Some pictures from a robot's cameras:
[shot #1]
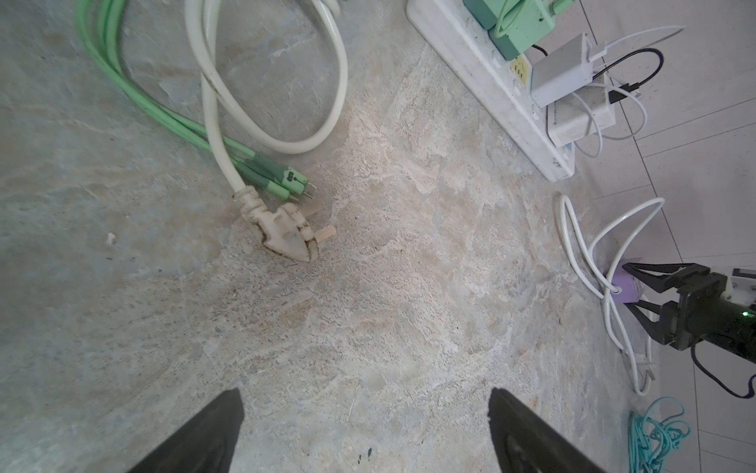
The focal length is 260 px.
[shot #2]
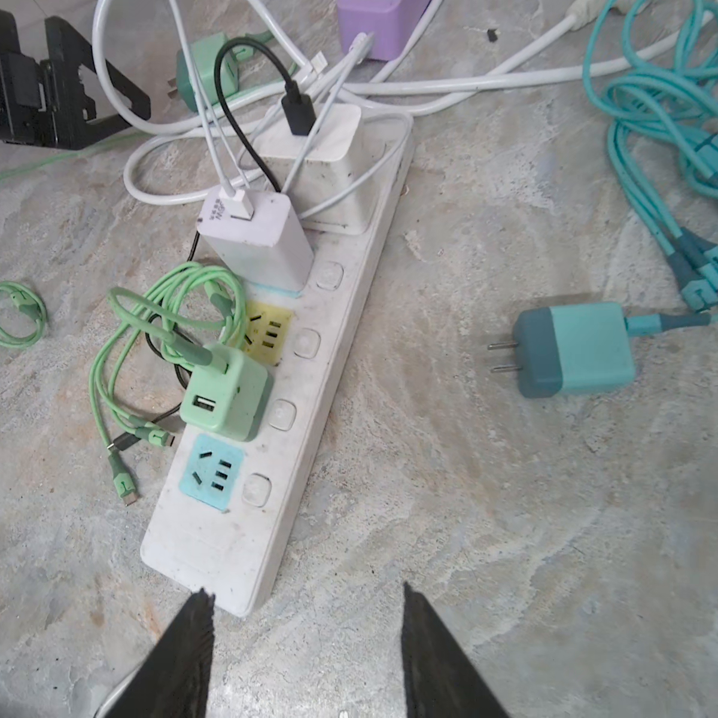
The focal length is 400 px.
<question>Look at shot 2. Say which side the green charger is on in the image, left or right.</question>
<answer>left</answer>
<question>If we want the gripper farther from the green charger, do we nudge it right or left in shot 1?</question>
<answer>left</answer>
